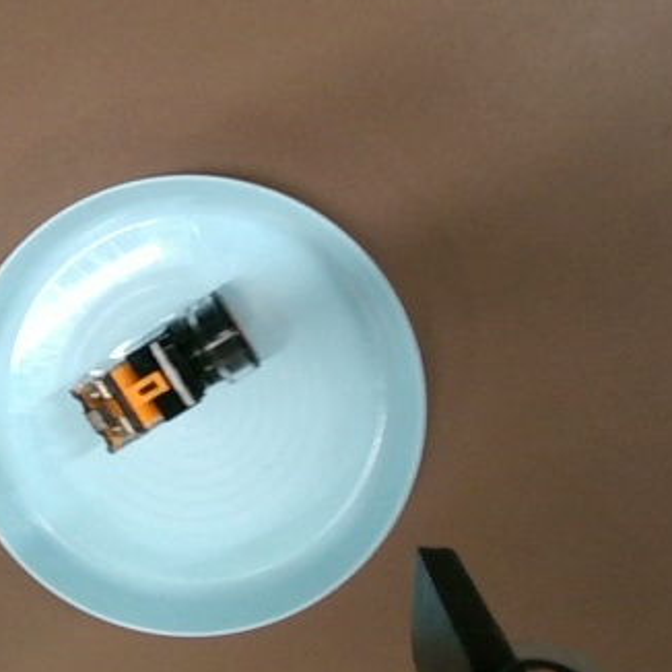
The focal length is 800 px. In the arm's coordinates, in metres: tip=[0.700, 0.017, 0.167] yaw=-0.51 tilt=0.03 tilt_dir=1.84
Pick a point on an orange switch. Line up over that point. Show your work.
Orange switch: at (168, 374)
Spot straight below the gripper: (214, 414)
Offset right in the picture ≈ -0.015 m
Offset up in the picture ≈ 0.023 m
Picture right, in the arm's axes = (cos(yaw), sin(yaw)) = (cos(-0.51), sin(-0.51)) = (0.873, -0.488)
Picture up, in the arm's axes = (-sin(yaw), cos(yaw)) = (0.488, 0.873)
Move = offset right · picture right + offset up · picture up = -0.015 · (0.873, -0.488) + 0.023 · (0.488, 0.873) = (-0.002, 0.027) m
New position = tip + move = (0.700, 0.017) + (-0.002, 0.027) = (0.698, 0.044) m
Distance to move = √((-0.002)² + 0.027²) = 0.027 m
Lined up already (within 0.02 m)? 0.027 ≥ 0.02, so no
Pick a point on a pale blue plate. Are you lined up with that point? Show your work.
Pale blue plate: at (326, 489)
Spot straight below the gripper: (214, 414)
Offset right in the picture ≈ 0.045 m
Offset up in the picture ≈ -0.032 m
Picture right, in the arm's axes = (cos(yaw), sin(yaw)) = (cos(-0.51), sin(-0.51)) = (0.873, -0.488)
Picture up, in the arm's axes = (-sin(yaw), cos(yaw)) = (0.488, 0.873)
Move = offset right · picture right + offset up · picture up = 0.045 · (0.873, -0.488) + (-0.032) · (0.488, 0.873) = (0.024, -0.050) m
New position = tip + move = (0.700, 0.017) + (0.024, -0.050) = (0.724, -0.033) m
Distance to move = √(0.024² + (-0.050)²) = 0.055 m
Lined up (within 0.02 m)? 0.055 ≥ 0.02, so no
